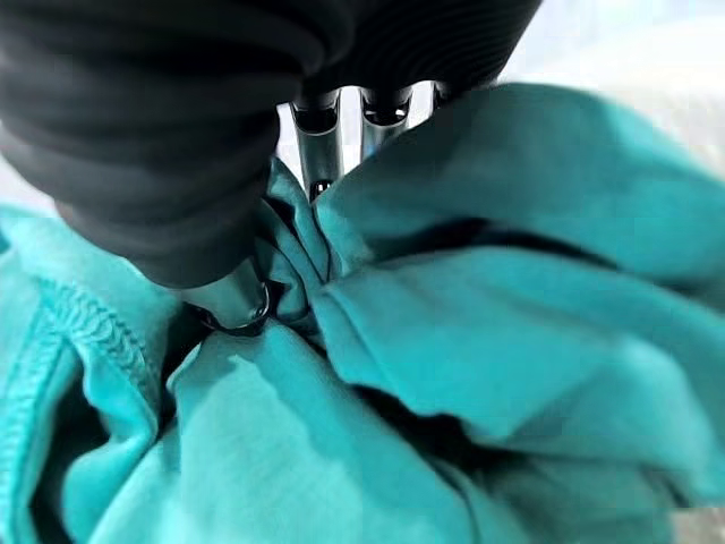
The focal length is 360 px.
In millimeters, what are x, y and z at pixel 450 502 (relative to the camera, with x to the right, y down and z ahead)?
(22, 45, 75)

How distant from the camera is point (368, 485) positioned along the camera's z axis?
76mm

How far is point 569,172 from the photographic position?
8.2 centimetres

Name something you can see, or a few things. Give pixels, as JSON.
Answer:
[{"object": "teal garment", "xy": [454, 340]}]

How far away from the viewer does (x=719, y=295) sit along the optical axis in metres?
0.073

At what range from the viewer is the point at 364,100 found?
0.337 ft

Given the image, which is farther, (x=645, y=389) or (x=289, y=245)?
(x=289, y=245)

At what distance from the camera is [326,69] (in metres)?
0.078

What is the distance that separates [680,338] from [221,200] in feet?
0.307

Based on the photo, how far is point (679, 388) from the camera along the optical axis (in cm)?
6.9

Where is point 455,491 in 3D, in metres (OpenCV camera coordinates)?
(0.024, 0.044, 0.078)

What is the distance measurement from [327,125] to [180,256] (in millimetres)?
62

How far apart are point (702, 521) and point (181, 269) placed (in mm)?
182

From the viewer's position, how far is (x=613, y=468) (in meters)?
0.074

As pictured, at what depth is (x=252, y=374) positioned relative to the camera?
0.081 m

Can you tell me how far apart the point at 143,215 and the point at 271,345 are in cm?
3.9
